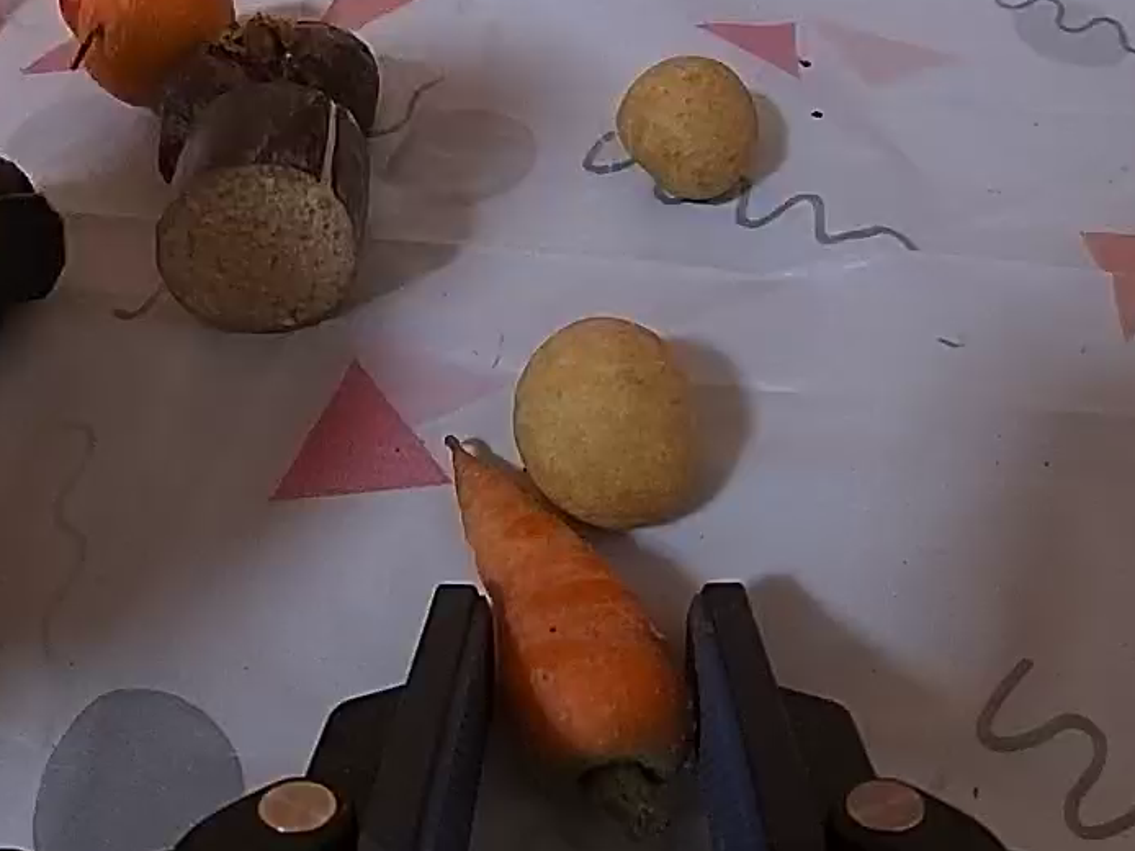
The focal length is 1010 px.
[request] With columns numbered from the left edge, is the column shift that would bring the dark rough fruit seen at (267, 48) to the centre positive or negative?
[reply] positive
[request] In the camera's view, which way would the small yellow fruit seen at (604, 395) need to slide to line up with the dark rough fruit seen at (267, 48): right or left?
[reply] left
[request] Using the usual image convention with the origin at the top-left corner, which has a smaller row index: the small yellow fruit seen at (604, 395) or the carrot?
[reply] the small yellow fruit
